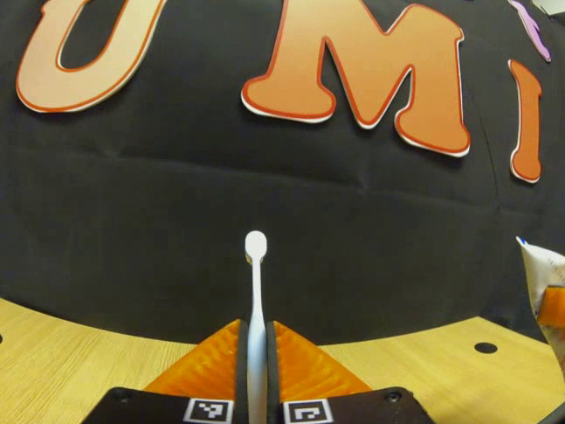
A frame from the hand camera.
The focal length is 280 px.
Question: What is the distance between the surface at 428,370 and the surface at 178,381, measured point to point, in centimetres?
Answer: About 48.5 centimetres.

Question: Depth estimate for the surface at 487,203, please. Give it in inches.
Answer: About 18.0 inches.

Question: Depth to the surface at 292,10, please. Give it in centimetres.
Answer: About 32.7 centimetres.

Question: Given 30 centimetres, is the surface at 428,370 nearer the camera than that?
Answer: No.

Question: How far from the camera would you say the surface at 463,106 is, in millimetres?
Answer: About 419 millimetres.

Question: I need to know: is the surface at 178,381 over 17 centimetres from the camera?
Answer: No.

